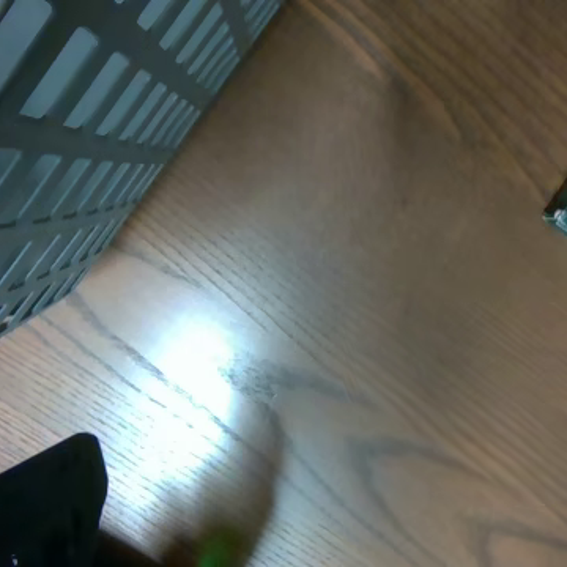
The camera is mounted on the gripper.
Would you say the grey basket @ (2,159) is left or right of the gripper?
left
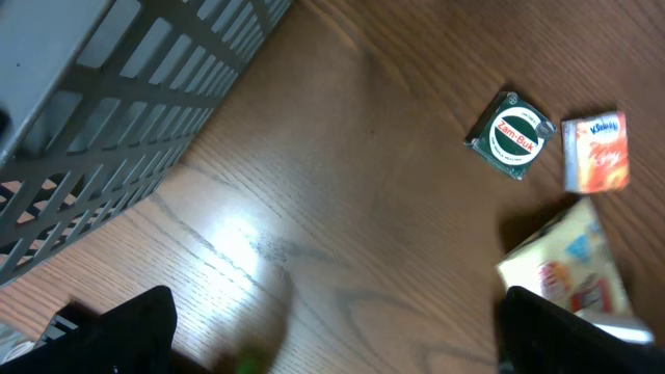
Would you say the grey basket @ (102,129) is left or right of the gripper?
left
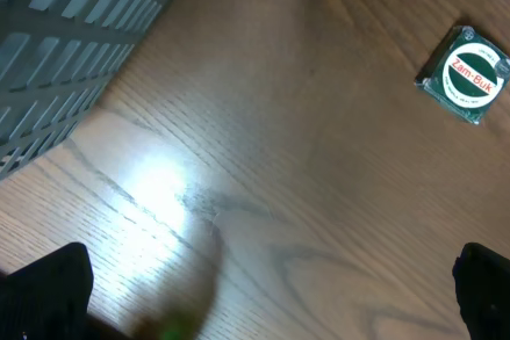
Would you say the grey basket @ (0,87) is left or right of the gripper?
left
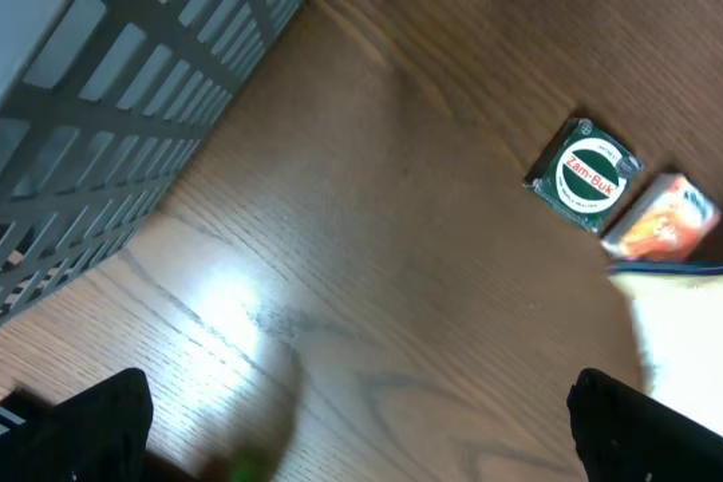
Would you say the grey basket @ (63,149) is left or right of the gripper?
left
